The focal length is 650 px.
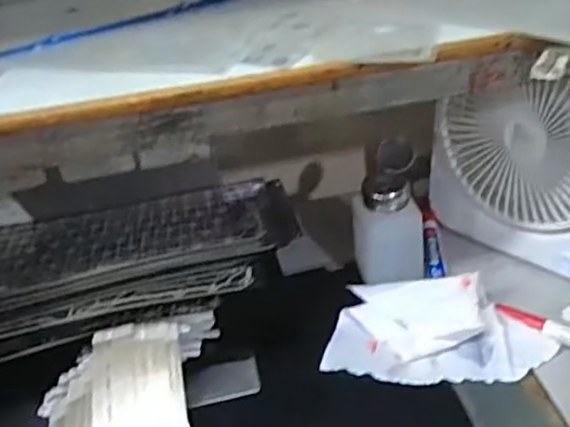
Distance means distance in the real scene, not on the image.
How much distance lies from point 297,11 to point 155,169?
207mm

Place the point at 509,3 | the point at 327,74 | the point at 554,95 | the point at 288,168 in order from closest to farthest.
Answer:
the point at 327,74 → the point at 509,3 → the point at 554,95 → the point at 288,168

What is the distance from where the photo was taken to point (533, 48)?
1.291 feet

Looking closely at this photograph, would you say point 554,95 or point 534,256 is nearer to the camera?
point 554,95

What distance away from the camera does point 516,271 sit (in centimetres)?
57.9

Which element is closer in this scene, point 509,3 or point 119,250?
point 509,3

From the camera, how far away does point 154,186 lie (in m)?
0.597

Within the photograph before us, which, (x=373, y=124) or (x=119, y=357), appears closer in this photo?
(x=119, y=357)

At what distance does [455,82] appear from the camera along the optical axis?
0.391 m

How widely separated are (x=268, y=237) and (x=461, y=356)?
0.585ft

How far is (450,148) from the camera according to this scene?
0.602 metres

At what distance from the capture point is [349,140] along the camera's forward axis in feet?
2.522

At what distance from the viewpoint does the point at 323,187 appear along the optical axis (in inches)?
30.44

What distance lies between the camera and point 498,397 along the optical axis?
47.0 cm

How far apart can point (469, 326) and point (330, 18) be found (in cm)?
25.9

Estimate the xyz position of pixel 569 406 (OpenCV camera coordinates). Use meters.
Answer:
(0.207, 0.141, 0.457)

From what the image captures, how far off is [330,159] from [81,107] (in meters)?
0.438

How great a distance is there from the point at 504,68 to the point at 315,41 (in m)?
0.121

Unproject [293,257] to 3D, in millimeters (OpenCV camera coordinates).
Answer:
(9, 42, 618)

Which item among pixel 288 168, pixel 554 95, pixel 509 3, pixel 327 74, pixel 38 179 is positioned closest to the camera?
pixel 327 74

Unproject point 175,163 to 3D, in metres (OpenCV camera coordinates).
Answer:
(-0.097, -0.044, 0.588)

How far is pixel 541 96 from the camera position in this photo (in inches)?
20.08

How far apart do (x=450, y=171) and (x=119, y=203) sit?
0.309 metres
